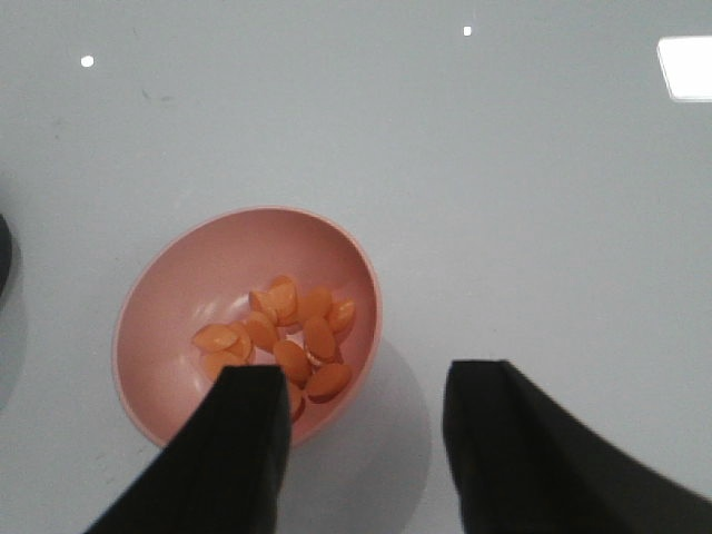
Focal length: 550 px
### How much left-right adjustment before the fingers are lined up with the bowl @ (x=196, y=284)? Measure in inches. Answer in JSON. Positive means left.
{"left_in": 3.8}

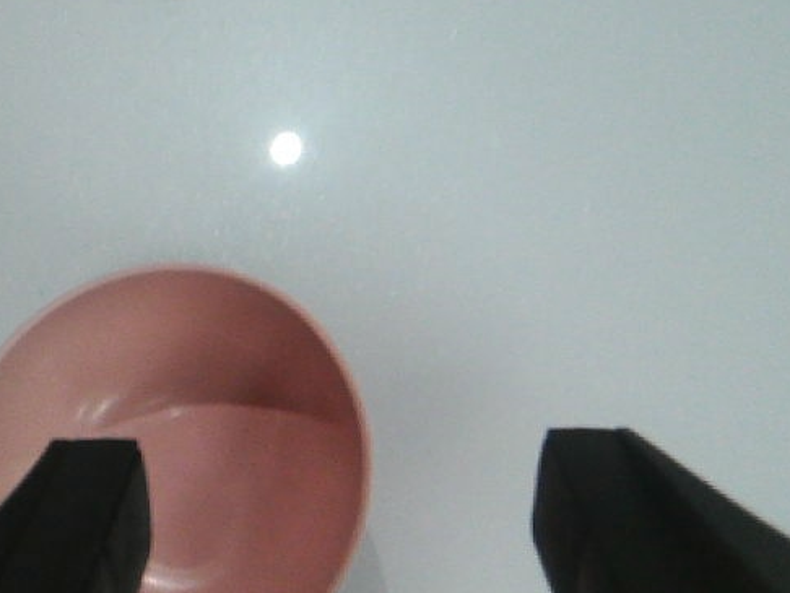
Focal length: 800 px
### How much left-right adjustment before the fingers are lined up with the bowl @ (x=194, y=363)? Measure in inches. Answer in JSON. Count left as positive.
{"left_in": 2.0}

